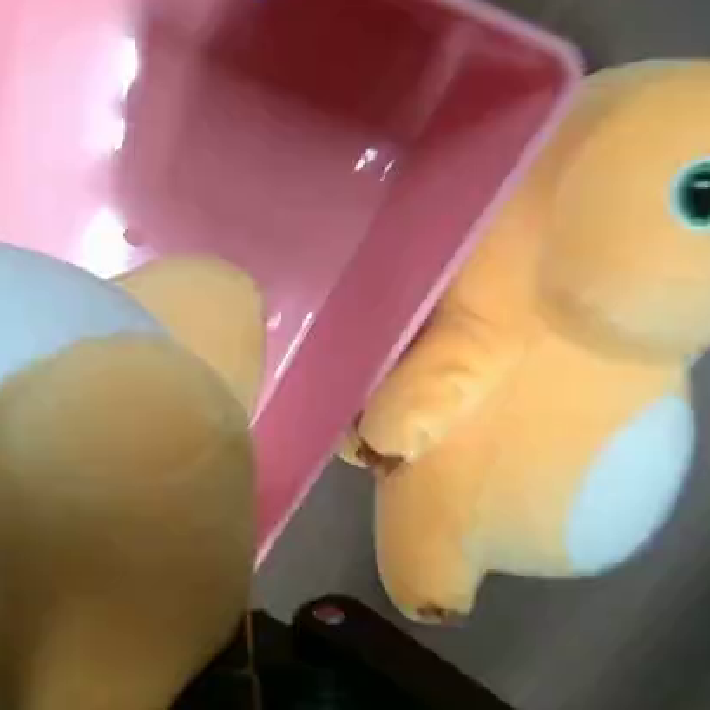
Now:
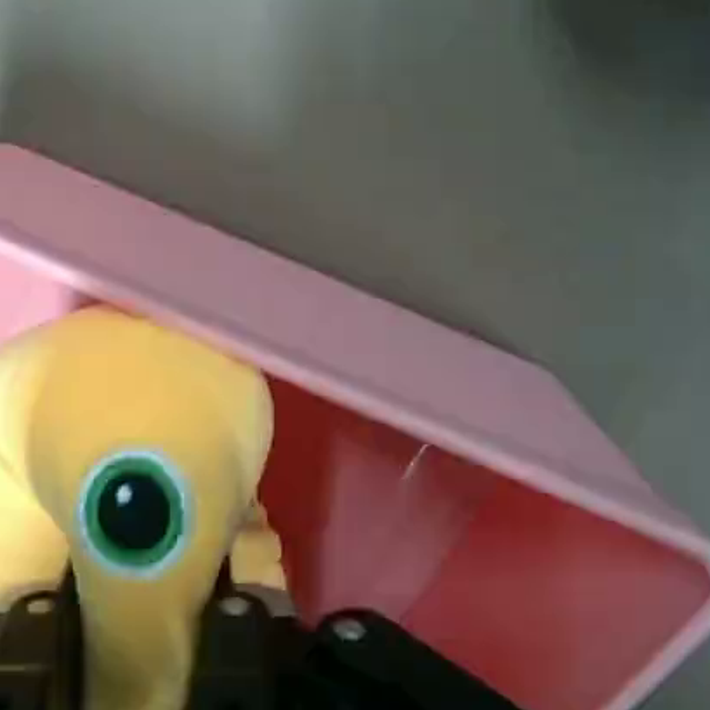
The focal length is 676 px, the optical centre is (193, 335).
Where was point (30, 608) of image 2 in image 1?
on the gripper
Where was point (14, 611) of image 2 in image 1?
on the gripper
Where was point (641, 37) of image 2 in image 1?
out of view
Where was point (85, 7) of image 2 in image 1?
out of view
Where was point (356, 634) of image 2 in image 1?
on the gripper
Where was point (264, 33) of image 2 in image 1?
out of view
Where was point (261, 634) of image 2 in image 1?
on the gripper
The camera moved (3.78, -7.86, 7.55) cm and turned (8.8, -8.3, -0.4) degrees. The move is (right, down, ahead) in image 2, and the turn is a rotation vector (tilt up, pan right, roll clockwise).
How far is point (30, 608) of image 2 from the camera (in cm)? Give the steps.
Same point in image 1: it moves with the camera, so can't triangulate
Depth by eye ≈ 10.8 cm
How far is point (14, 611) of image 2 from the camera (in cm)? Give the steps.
Same point in image 1: it moves with the camera, so can't triangulate
Depth by eye ≈ 10.7 cm
